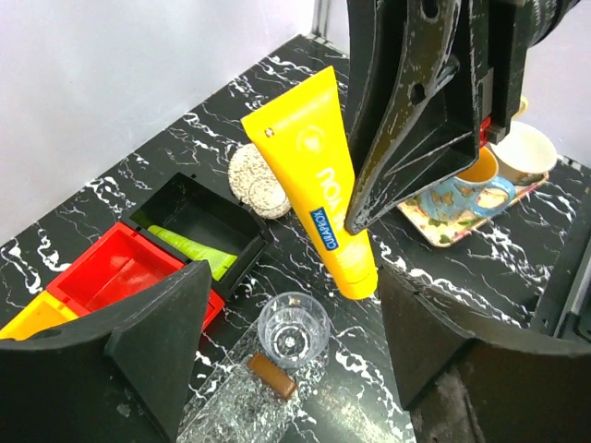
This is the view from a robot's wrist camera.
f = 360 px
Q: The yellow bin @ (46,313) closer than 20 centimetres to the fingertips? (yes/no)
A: No.
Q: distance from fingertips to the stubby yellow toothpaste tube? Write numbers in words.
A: Six centimetres.
